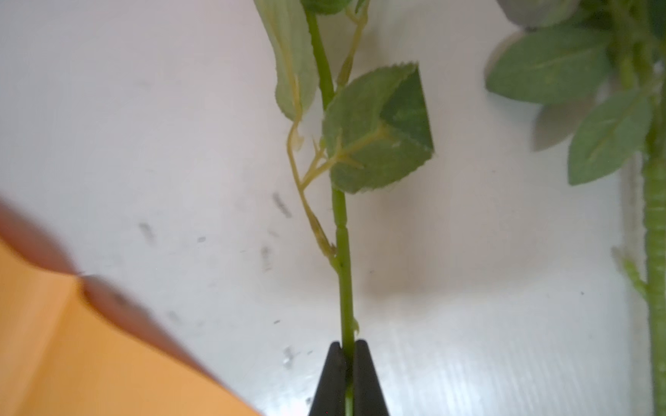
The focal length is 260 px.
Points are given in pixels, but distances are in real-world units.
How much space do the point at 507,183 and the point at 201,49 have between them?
152 mm

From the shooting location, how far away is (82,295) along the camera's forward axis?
0.141m

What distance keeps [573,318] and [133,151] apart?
21.6 cm

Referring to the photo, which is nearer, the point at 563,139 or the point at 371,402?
the point at 371,402

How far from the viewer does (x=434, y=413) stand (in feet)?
0.367

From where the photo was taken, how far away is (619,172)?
0.097m

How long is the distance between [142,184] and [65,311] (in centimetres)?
7.6

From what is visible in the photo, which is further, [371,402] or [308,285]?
[308,285]

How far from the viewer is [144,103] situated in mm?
134

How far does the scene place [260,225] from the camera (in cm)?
12.4

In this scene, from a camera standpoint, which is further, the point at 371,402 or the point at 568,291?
the point at 568,291

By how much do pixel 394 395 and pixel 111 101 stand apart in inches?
7.61

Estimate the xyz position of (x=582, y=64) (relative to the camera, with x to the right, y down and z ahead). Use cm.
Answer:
(9.0, -4.9, 8.7)

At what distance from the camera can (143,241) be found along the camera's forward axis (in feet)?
0.445

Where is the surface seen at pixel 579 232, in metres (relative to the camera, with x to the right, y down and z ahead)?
(0.102, 0.009, 0.100)

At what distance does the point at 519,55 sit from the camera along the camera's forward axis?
96 mm

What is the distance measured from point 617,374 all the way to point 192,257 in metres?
0.194

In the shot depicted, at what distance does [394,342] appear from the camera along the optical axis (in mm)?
114

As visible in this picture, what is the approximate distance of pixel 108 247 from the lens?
139 mm

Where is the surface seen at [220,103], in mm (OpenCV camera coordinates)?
(-54, -47, 127)

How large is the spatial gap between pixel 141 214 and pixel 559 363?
0.204m
